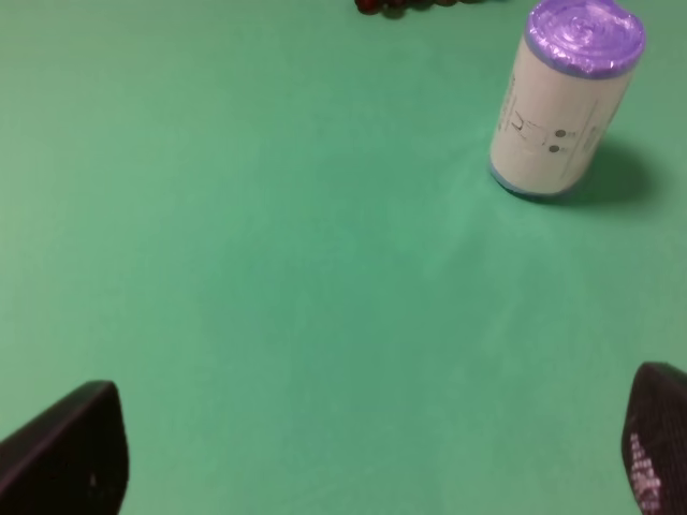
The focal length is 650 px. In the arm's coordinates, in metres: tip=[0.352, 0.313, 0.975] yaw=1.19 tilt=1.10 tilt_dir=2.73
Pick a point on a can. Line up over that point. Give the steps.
Can: at (552, 107)
Going straight down, the gripper lands: below the picture
Offset right in the picture: about 0.116 m
Offset up in the picture: about 0.236 m
Picture right, in the arm's axes = (cos(yaw), sin(yaw)) = (cos(1.19), sin(1.19)) = (0.372, 0.928)
Picture up, in the arm's axes = (-sin(yaw), cos(yaw)) = (-0.928, 0.372)
Move = offset right * picture right + offset up * picture up = 0.116 * (0.372, 0.928) + 0.236 * (-0.928, 0.372) = (-0.176, 0.195) m
New position = tip + move = (0.352, 0.313) + (-0.176, 0.195) = (0.176, 0.508) m
Distance to move = sqrt((-0.176)^2 + 0.195^2) = 0.263 m
Already lined up (within 0.02 m)? 0.263 >= 0.02, so no
